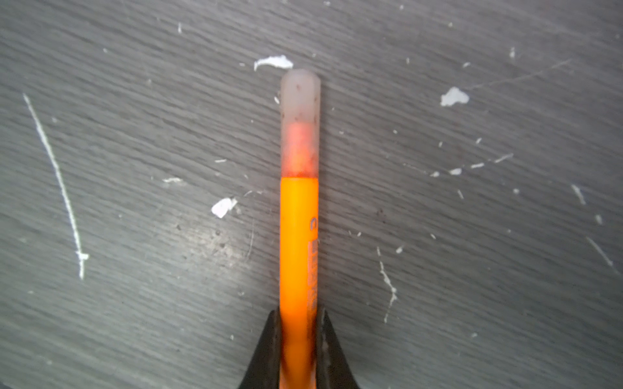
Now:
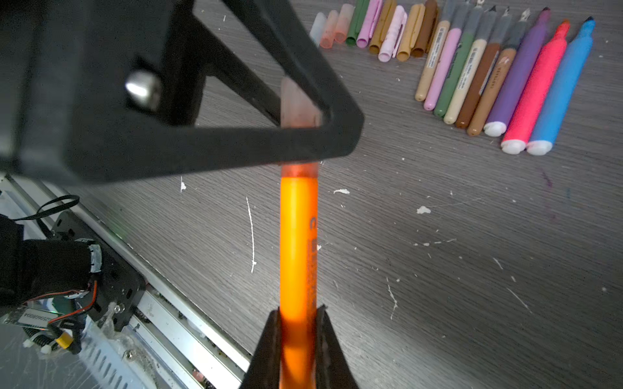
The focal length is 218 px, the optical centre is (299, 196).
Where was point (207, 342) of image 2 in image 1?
out of view
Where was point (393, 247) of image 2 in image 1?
[390, 186]
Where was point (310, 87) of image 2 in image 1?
moved
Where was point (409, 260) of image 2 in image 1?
[421, 209]
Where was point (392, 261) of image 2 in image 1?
[388, 214]
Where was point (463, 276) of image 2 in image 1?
[518, 225]
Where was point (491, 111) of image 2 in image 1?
out of view
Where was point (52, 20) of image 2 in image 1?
moved
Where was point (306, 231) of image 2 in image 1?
moved
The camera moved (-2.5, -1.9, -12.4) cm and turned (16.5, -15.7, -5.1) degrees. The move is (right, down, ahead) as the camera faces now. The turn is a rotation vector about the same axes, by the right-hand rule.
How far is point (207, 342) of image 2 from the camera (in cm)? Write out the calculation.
In image 1: out of view, so can't triangulate
Depth ≈ 23.6 cm
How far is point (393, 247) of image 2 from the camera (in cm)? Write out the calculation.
In image 1: (390, 186)
Lens distortion: small
Corrected for the turn = (390, 186) rotated by (-16.5, 15.7, 5.1) degrees = (475, 267)
Parallax in x = 475 - 393 = 82 px
Pixels from centre = 475 - 299 = 176 px
Depth = (focal length · move right - pixels from centre · move ahead) / parallax = (218 · (-2.5) - 176 · (-12.4)) / 82 = (-545 - (-2182.4)) / 82 = 1637.4 / 82 = 20.0 cm
